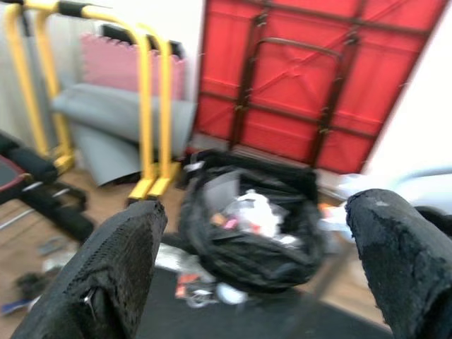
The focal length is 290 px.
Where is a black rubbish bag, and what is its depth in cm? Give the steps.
Pixel: (250, 261)
Endpoints: (181, 211), (322, 238)
Size in pixels = √((322 - 181)² + (238 - 211)²) = 144 px
Actual size ≈ 46.5 cm
Distance from the camera = focal length · actual size / size in pixels = 290 · 46.5 / 144 = 93.6 cm
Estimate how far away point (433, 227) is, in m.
0.070
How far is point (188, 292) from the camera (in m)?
0.943
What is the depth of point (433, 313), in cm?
6.3
